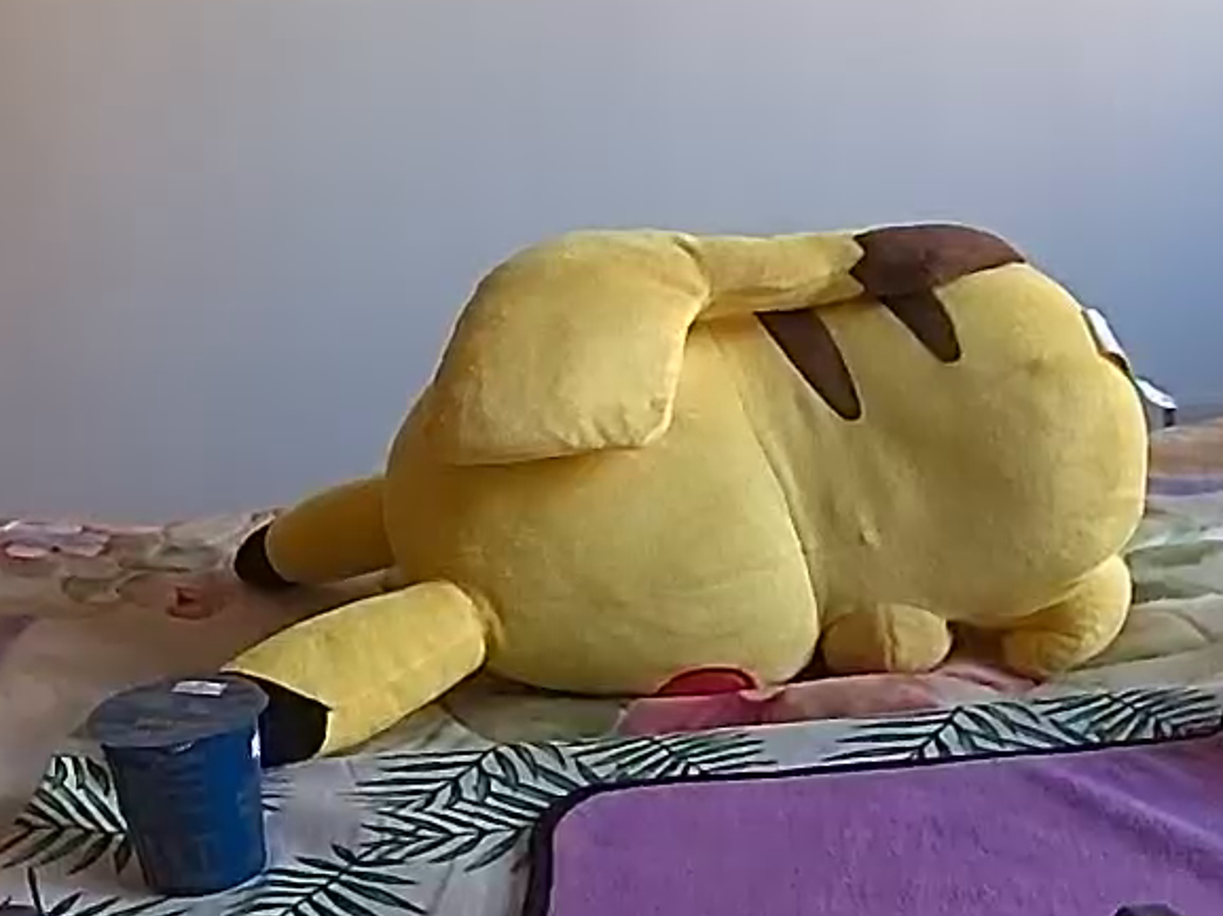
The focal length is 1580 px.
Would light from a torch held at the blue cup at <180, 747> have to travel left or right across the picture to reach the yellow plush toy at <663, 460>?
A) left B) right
B
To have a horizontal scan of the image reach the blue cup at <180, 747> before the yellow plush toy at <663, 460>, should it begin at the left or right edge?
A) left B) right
A
